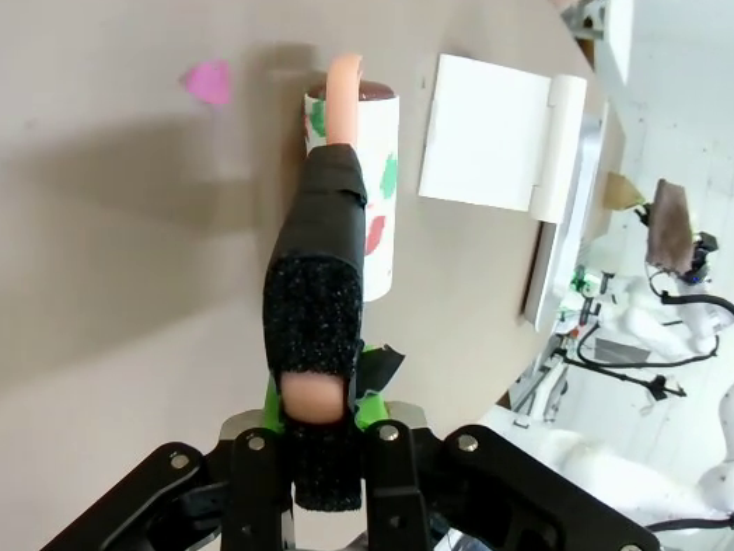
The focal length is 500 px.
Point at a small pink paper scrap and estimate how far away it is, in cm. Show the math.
Pixel: (206, 80)
Edge pixels: (205, 60), (205, 103)
Span in pixels = 103 - 60 = 43 px
Real span: about 1.7 cm
Depth = focal length * real span / span in pixels = 500 * 1.7 / 43 = 19.8 cm
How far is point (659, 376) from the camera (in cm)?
223.9
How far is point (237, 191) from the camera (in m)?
0.217
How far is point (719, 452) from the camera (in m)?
3.034
